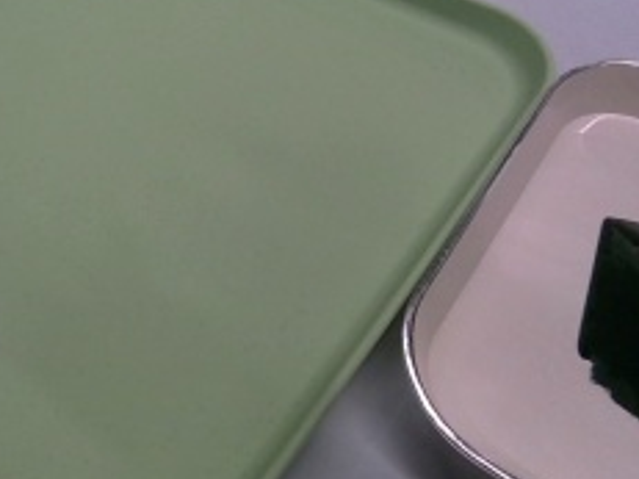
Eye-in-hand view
**Who's closer to the camera, the metal pan located at (535, 328) or the green tray located at (65, 120)? Tell me briefly.**
Looks like the metal pan.

**Need the farther of point (114, 330) and point (416, 114) from the camera. Tell me briefly.**
My answer is point (416, 114).

**closer to camera: point (236, 375) or point (250, 65)? Tell me briefly.**
point (236, 375)

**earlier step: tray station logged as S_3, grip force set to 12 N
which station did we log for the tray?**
station S_3

**In this image, is point (286, 477) over 0.27 m away from the camera? Return a boolean.**
False

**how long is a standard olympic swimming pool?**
50 metres

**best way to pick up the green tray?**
Grip it by its raised edge and keep it level as you lift.

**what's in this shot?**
A large green tray next to a pale pinkish tray with a shiny rim, with something black at the right edge.

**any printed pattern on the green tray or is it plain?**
plain, no printed pattern

